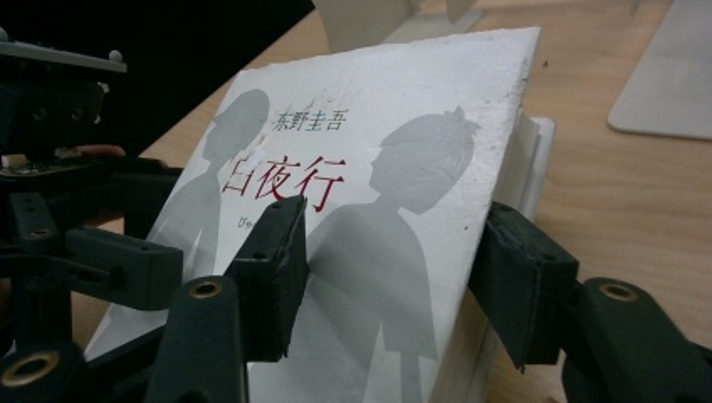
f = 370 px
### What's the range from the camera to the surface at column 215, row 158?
~7.3 in

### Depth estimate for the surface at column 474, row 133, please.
~3.8 in

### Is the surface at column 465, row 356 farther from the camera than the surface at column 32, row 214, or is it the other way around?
the surface at column 32, row 214

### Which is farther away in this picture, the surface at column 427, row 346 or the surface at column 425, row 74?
the surface at column 425, row 74

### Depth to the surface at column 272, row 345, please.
~2.9 in

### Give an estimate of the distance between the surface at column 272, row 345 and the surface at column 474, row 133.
~2.8 in

